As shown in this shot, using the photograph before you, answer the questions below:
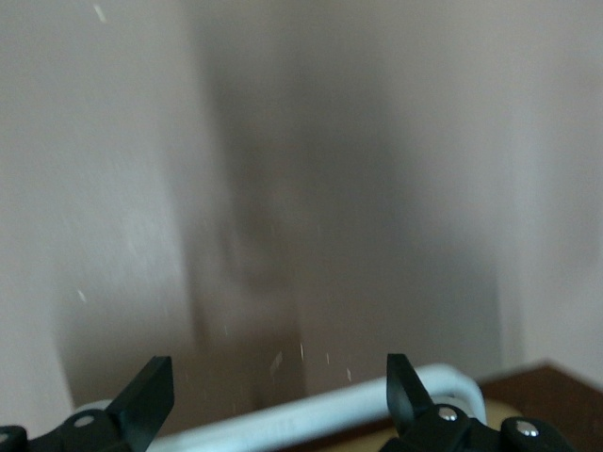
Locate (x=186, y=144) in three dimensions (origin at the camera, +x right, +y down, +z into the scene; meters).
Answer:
(-0.084, -0.061, 0.259)

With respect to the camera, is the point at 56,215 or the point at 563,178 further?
the point at 563,178

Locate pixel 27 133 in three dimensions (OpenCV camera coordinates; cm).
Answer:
(-18.0, -6.3, 23.6)

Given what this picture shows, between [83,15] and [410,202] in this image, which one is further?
[410,202]

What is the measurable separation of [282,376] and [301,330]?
4.1 centimetres

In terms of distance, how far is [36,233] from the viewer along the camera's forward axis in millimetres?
244

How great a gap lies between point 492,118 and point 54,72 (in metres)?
0.334

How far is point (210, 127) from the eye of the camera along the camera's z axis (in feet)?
0.859

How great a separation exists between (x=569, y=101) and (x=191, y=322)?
380 millimetres

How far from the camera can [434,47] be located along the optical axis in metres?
0.293

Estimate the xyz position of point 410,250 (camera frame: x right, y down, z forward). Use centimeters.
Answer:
(9.0, 1.8, 31.1)

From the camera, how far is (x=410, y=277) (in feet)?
1.031

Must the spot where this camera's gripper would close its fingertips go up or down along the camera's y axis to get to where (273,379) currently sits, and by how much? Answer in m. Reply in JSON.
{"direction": "down", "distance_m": 0.059}

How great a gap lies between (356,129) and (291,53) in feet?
0.244

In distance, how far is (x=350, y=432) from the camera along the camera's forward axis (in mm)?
190

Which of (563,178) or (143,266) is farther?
(563,178)

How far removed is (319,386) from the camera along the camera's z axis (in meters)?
0.308

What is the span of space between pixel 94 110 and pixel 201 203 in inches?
3.64

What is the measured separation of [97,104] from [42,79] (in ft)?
0.112

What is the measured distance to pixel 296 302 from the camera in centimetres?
29.4

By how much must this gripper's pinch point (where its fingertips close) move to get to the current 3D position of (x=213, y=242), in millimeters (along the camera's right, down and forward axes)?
(-58, -53, 108)

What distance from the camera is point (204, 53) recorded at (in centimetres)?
25.4

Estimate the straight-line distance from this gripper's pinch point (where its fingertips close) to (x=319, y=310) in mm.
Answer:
137

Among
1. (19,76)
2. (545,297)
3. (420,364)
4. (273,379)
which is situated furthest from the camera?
(545,297)

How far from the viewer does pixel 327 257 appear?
29.5 cm

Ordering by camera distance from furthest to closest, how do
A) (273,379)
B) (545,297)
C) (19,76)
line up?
(545,297) > (273,379) > (19,76)

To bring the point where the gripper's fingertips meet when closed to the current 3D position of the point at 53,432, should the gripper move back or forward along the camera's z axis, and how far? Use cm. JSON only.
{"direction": "back", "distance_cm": 6.0}
